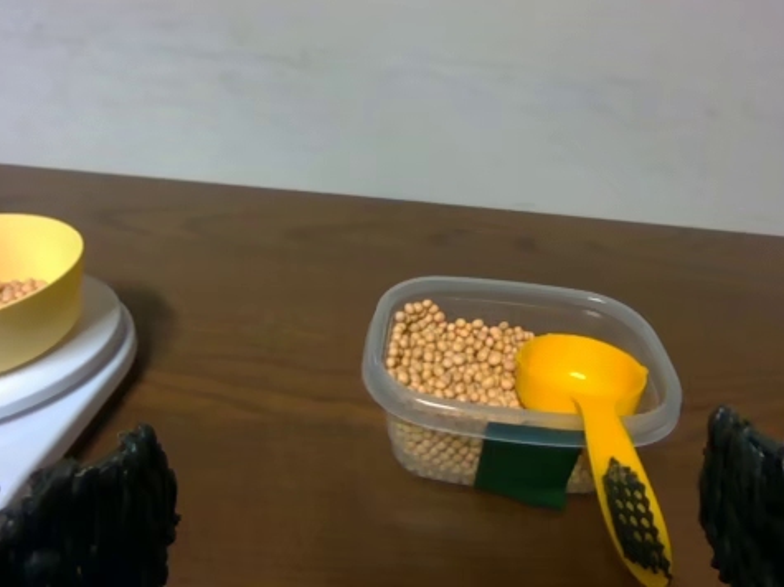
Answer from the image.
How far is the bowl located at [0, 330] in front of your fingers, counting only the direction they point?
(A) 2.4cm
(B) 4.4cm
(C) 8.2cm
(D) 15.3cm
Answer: (D) 15.3cm
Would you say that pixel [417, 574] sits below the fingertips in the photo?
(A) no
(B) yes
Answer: (B) yes
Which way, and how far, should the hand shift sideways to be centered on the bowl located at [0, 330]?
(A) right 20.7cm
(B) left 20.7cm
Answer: (B) left 20.7cm
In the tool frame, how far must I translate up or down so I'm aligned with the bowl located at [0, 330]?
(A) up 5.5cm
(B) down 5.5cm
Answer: (B) down 5.5cm
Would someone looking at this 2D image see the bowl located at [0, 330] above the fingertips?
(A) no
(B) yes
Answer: (B) yes
